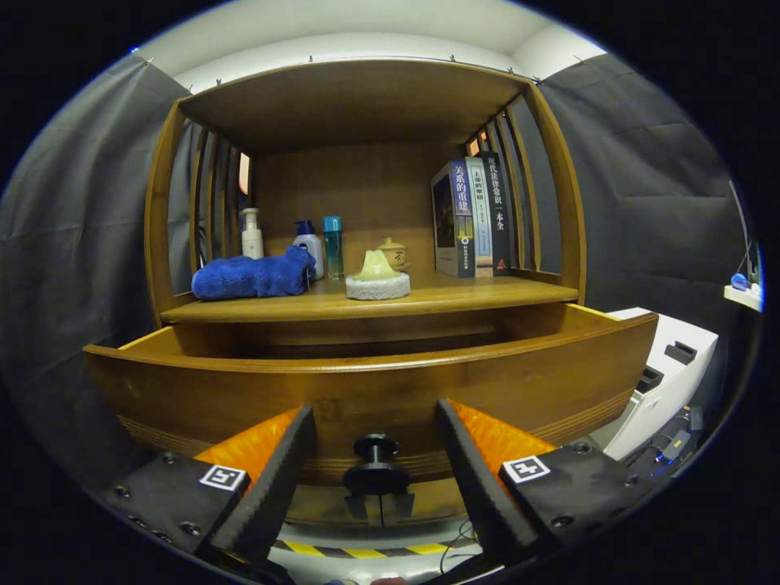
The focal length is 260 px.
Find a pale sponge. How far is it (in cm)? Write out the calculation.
Location: (376, 280)
Opposite edges: (354, 274), (407, 274)
Span in pixels = 407 - 354 = 53 px
Actual span ≈ 6.4 cm
Distance from the camera = focal length * actual span / span in pixels = 260 * 6.4 / 53 = 31.4 cm
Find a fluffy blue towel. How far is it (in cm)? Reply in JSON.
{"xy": [252, 276], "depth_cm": 35.0}
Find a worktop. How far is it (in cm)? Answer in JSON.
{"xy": [480, 300], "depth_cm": 27.2}
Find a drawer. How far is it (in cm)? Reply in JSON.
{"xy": [373, 389], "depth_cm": 14.2}
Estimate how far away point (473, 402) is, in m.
0.15
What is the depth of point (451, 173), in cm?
42.6
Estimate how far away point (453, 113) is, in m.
0.40
